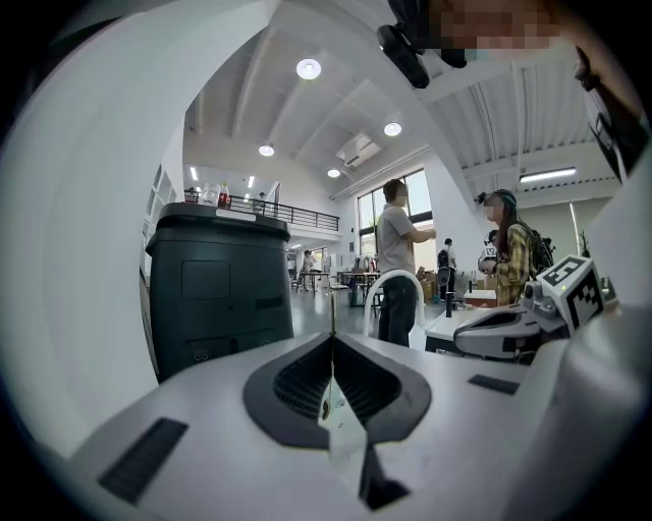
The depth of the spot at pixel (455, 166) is 181.7 cm.
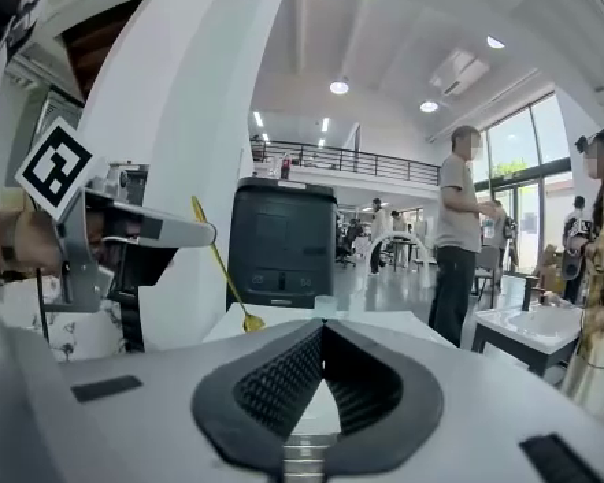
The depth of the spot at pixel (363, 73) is 431.6 cm.
